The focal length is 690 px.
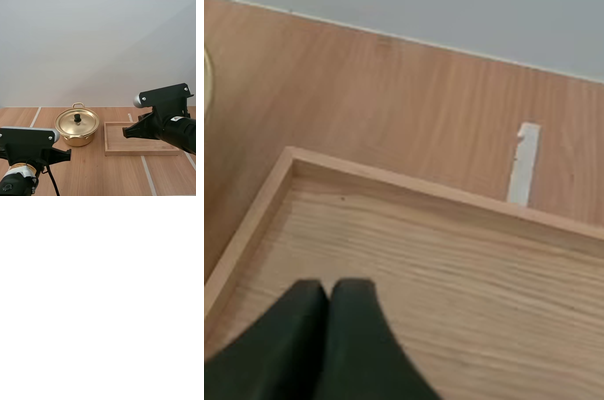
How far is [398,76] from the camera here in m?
0.457

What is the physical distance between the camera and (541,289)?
0.347 m

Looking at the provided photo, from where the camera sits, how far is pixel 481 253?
358 mm

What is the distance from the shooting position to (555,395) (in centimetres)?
31.2

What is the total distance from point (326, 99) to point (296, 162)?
0.079 m

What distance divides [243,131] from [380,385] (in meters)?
0.350

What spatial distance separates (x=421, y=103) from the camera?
0.441m

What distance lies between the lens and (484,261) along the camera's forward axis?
35.5 cm

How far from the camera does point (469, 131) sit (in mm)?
428

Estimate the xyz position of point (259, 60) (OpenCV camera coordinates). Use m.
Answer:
(-0.098, -0.095, 0.457)

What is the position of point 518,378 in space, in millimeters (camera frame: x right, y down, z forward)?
(51, 79, 316)

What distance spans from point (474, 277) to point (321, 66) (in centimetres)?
19.3

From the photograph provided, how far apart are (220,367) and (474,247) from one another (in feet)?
0.927

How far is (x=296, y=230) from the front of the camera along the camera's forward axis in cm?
35.9

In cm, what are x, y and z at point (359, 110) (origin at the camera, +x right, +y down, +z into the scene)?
(-2.8, -5.8, 43.3)

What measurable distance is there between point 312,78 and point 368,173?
0.372 ft

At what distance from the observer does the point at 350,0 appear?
0.474 metres
